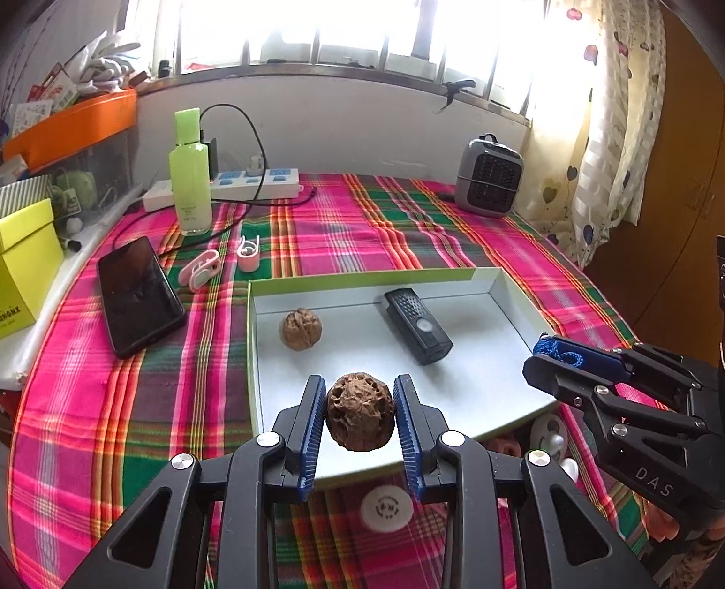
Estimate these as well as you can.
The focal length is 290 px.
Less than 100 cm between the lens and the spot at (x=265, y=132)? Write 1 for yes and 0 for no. 1
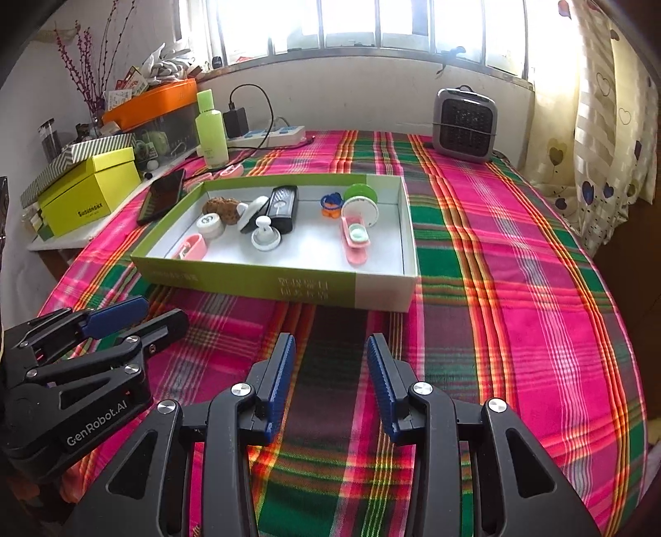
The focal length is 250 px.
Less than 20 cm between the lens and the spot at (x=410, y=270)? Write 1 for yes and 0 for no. 1
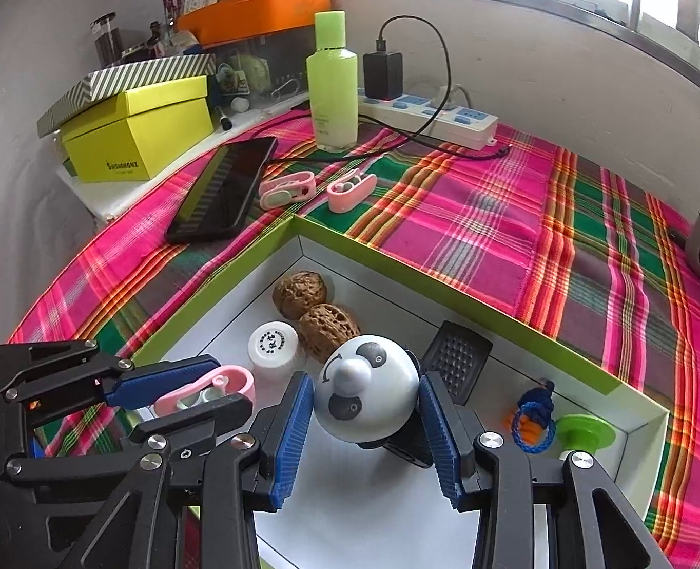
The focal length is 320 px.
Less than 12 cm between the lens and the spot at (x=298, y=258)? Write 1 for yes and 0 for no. 0
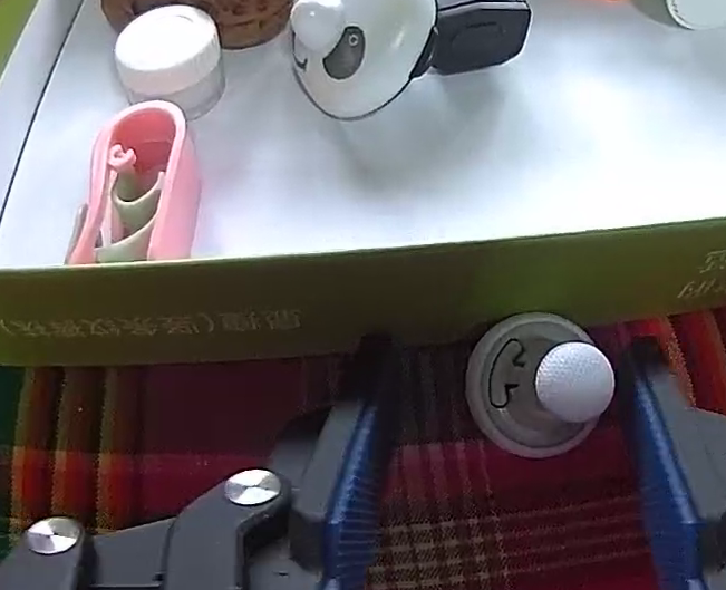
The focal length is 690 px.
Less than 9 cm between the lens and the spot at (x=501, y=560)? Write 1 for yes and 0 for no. 0
